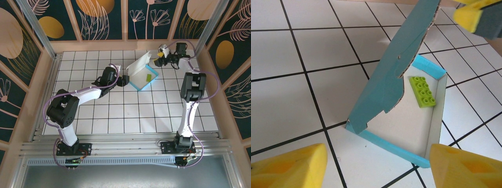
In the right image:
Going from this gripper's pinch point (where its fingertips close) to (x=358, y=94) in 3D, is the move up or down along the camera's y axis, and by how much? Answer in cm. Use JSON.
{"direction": "up", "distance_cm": 3.5}

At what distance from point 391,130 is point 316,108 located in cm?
11.8

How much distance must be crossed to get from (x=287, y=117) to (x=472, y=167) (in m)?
0.211

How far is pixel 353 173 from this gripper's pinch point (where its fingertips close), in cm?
12.6

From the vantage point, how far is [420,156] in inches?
9.35

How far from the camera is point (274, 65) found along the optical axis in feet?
0.775

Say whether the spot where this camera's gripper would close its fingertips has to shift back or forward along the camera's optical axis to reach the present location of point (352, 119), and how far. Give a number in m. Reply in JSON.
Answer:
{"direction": "forward", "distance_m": 0.097}

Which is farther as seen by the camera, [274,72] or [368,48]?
[368,48]

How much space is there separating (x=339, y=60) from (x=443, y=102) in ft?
0.661

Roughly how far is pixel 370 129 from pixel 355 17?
27.0 centimetres

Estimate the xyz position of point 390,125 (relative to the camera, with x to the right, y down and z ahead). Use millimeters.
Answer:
(23, 49, 248)

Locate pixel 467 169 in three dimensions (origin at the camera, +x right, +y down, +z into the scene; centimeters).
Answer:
(3.7, 3.0, 6.2)

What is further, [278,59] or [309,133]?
[278,59]

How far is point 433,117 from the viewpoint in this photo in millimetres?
280

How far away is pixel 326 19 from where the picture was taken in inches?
12.86

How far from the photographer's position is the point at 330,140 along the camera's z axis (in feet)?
0.682

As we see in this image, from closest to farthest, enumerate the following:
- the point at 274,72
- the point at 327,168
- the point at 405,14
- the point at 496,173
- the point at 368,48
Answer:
the point at 496,173 → the point at 327,168 → the point at 274,72 → the point at 368,48 → the point at 405,14

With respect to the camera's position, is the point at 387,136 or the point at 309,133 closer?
the point at 309,133

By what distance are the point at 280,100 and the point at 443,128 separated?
26.7cm

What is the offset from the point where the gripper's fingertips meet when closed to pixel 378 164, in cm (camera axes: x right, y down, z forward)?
(0.3, 6.1, 11.9)

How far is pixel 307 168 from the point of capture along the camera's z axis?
0.070 meters

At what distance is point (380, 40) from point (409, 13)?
0.185 meters

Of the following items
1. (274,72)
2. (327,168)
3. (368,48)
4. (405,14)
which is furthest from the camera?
(405,14)

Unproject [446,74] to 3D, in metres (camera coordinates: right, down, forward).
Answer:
(0.148, -0.043, 0.324)

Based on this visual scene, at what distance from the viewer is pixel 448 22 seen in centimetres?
51.0

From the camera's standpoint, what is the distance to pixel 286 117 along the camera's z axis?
0.205 m

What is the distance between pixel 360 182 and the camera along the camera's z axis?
0.637 ft
